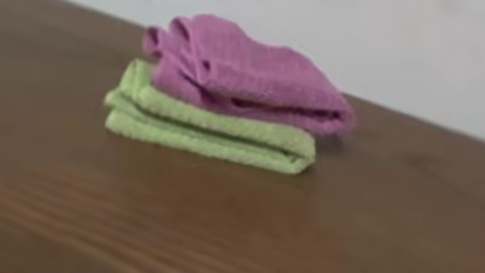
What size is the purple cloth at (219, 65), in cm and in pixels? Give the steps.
Physical span ≈ 18.3 cm
Edges: (144, 40), (350, 109)
Span in the image = √((350 - 144)² + (109 - 40)²) = 217 px
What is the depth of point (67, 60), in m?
0.527
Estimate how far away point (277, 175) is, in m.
0.454
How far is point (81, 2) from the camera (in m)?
0.687
